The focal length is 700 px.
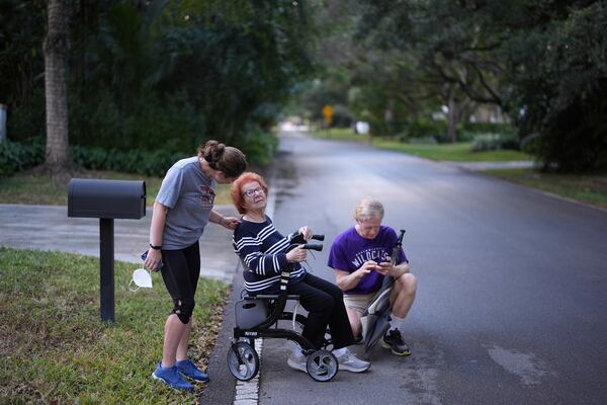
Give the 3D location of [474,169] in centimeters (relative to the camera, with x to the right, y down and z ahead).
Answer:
(660, -127, 2700)

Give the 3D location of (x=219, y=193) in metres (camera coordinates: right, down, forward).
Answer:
(-1.83, -0.19, 15.16)

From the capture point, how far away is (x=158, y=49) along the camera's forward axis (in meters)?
18.7

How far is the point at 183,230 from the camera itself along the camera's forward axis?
4645mm

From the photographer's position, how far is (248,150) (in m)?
24.4

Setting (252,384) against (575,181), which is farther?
(575,181)

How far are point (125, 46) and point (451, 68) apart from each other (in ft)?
78.9

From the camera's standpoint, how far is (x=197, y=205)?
15.3 feet

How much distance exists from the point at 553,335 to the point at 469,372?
1.33m

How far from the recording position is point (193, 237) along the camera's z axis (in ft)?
15.5

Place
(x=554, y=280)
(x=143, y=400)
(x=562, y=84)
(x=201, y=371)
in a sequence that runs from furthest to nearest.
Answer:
(x=562, y=84), (x=554, y=280), (x=201, y=371), (x=143, y=400)

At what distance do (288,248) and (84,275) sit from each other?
10.7 ft

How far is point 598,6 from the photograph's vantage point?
14.4 metres

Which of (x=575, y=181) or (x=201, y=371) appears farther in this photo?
(x=575, y=181)

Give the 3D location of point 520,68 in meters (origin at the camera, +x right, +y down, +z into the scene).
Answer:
(6.41, -3.96, 20.72)

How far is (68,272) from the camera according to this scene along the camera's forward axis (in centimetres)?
725

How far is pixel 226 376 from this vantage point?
200 inches

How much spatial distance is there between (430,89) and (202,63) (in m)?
35.7

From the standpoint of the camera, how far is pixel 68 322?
5.66 m

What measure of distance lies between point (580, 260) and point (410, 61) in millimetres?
27479

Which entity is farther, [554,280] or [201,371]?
[554,280]

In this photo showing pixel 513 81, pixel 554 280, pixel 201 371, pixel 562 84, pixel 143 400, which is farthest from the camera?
pixel 513 81

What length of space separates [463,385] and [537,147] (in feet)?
72.0
